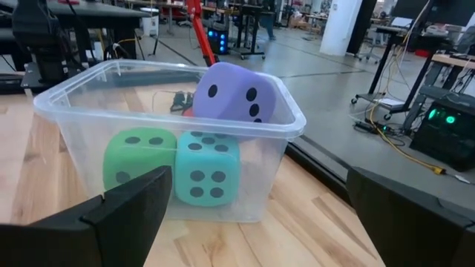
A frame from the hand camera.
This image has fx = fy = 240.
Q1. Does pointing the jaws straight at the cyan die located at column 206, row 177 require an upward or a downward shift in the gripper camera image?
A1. down

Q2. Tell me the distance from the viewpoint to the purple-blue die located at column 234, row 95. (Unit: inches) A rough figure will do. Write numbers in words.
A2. eleven inches

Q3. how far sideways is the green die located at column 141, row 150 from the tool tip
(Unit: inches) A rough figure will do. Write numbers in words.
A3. four inches left

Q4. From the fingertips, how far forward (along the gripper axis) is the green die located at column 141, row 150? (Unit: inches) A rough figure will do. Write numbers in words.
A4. five inches

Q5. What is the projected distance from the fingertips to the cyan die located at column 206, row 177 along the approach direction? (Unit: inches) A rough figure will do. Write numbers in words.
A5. five inches

